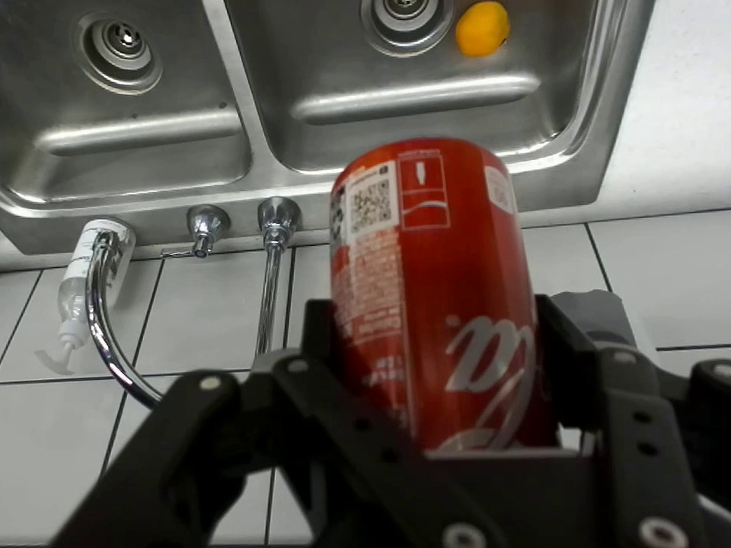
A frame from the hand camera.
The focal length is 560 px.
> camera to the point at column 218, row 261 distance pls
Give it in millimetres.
773 mm.
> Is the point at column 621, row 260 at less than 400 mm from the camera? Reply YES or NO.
NO.
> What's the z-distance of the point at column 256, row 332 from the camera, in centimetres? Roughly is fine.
68 cm.
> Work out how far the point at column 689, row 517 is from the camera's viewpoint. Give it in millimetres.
75 mm.
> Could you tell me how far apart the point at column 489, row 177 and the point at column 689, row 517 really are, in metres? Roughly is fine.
0.10 m.
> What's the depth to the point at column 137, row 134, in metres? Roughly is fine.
0.76 m.
